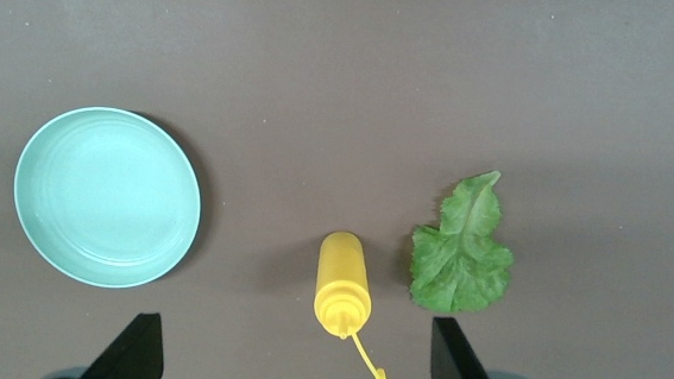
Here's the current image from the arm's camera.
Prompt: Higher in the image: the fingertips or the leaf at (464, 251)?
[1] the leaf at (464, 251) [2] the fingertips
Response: [1] the leaf at (464, 251)

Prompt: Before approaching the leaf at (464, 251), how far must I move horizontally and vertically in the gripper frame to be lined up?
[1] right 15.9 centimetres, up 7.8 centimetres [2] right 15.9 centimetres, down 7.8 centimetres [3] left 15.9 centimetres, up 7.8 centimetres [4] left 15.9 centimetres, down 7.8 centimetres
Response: [2] right 15.9 centimetres, down 7.8 centimetres

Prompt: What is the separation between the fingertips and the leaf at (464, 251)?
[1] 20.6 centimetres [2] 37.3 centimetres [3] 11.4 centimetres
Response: [2] 37.3 centimetres

